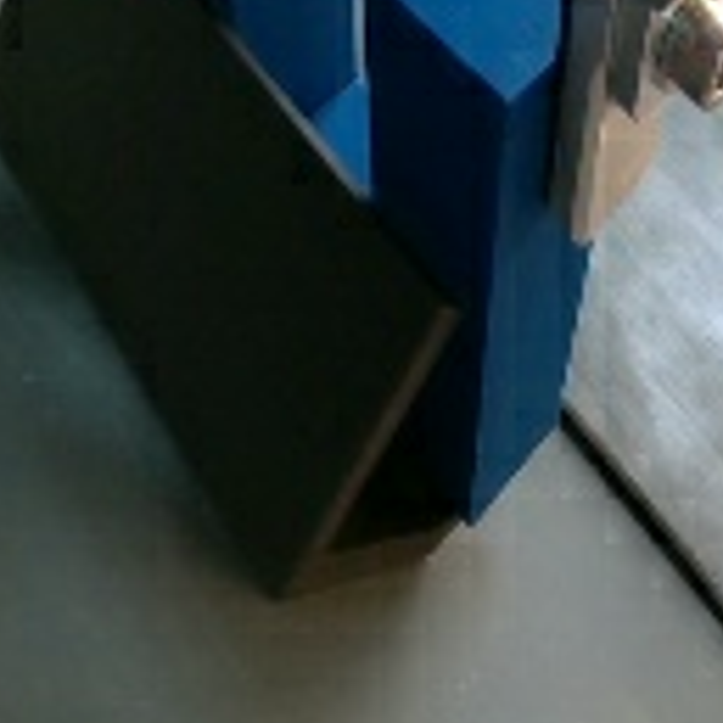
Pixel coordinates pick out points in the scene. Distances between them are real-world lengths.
Euclidean distance the spot at (585, 378) to the spot at (540, 624): 16.5 centimeters
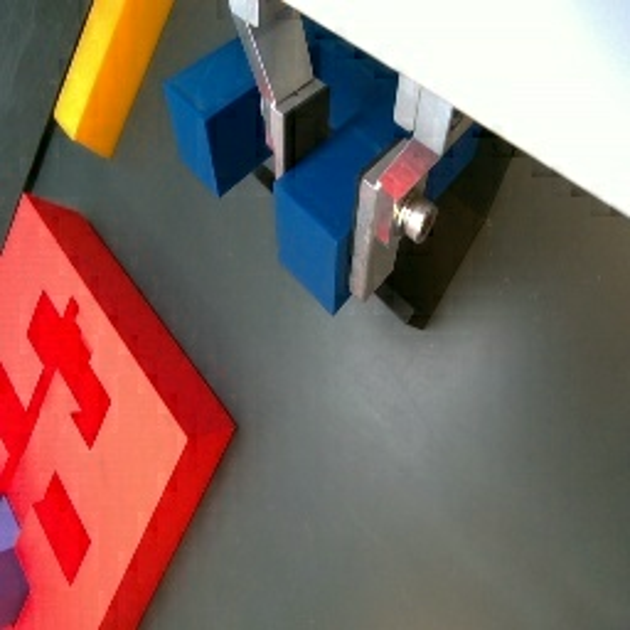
Euclidean distance the spot at (601, 525) to the spot at (454, 244): 12.7 centimeters
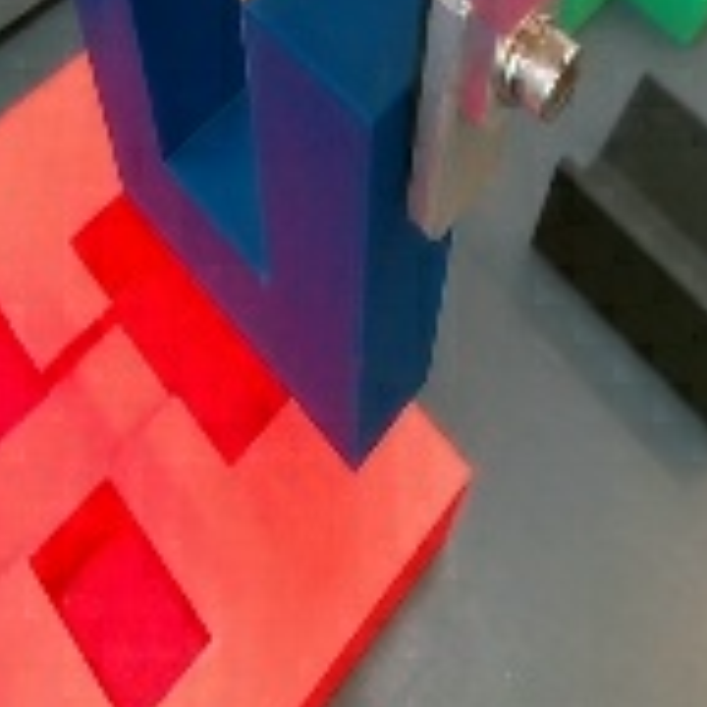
Euclidean distance the spot at (252, 679) to the spot at (355, 218): 15.6 centimeters
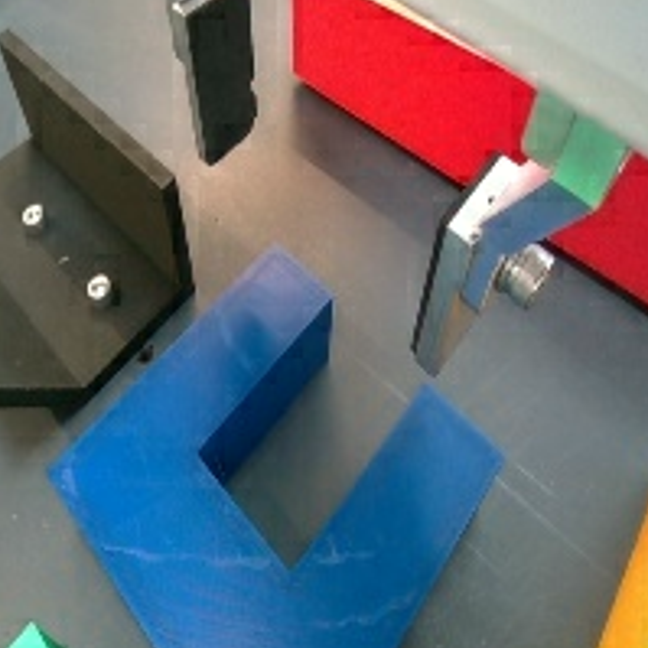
Euclidean distance the spot at (587, 73) to the spot at (356, 620): 11.1 centimeters
